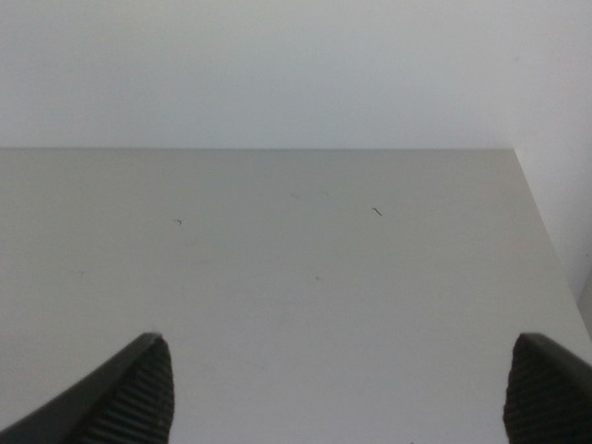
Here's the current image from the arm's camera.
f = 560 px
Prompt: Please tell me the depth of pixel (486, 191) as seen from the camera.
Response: 62.0 centimetres.

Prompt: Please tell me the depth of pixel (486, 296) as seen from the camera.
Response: 50.2 centimetres.

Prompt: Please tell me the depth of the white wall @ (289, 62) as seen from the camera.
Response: 61.5 centimetres.

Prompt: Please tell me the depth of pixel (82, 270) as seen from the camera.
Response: 52.5 centimetres.

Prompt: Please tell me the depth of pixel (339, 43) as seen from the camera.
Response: 59.9 centimetres.

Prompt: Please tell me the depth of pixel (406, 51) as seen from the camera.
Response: 60.1 centimetres.

